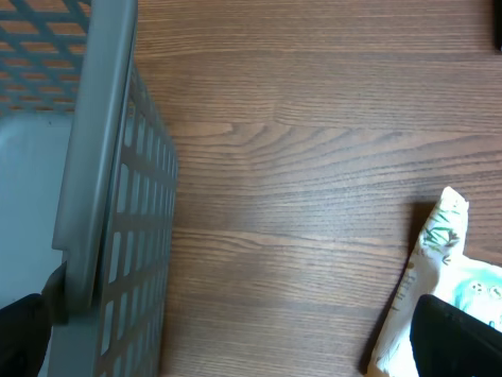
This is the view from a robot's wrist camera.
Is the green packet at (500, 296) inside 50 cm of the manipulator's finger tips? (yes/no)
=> yes
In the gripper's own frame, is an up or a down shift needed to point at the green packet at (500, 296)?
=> down
